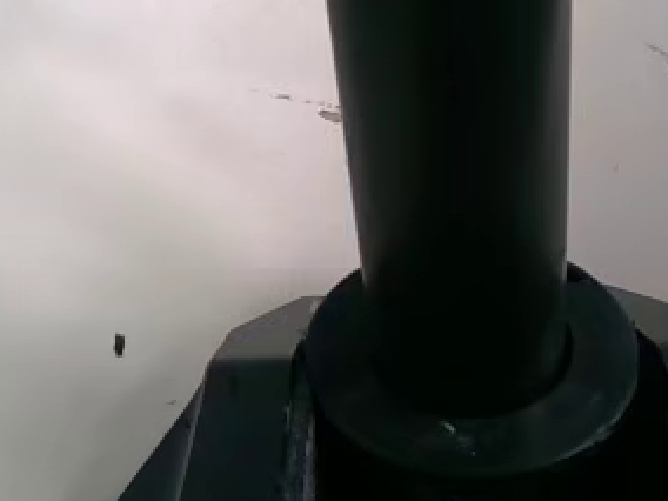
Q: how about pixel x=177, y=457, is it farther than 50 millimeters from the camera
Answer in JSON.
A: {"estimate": true}
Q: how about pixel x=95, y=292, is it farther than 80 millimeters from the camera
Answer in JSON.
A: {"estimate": true}
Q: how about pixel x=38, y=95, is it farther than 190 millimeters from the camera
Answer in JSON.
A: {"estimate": false}
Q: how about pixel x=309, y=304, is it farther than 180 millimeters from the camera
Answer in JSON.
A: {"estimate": false}
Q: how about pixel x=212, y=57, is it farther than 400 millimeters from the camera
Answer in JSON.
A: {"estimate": false}
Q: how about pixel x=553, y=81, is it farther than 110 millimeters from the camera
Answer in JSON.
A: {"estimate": false}
